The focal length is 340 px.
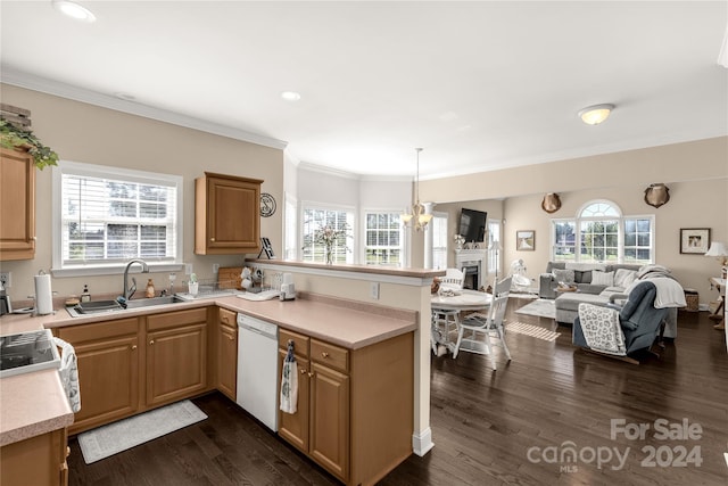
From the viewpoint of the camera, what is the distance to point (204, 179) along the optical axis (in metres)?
3.59

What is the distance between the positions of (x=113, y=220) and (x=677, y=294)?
6.26 meters

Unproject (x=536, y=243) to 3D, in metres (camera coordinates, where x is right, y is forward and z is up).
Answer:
(4.87, 9.62, 0.00)

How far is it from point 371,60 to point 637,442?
3.46 metres

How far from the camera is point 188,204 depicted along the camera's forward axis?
371cm

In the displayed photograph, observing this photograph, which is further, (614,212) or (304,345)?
(614,212)

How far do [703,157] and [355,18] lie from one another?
4578mm

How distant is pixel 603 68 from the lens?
268 centimetres

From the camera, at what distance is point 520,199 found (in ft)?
32.6

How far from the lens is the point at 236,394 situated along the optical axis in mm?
2895

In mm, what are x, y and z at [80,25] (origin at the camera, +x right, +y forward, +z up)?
(-1813, 2176, 1388)

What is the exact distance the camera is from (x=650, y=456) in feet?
7.71

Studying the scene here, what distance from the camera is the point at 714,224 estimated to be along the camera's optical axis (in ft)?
23.4

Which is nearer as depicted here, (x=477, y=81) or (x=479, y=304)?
(x=477, y=81)

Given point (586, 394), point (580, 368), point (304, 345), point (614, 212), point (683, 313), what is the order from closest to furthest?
point (304, 345), point (586, 394), point (580, 368), point (683, 313), point (614, 212)

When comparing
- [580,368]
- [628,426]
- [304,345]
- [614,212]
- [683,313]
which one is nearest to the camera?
[304,345]

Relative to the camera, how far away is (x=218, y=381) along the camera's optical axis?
124 inches

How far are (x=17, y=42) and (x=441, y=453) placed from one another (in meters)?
4.07

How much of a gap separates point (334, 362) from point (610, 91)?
11.0ft

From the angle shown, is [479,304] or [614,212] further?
[614,212]

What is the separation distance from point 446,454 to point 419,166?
4.72m

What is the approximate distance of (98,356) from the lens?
255cm

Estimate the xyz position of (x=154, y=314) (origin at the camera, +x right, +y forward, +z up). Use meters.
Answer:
(-1.74, 2.82, -0.59)
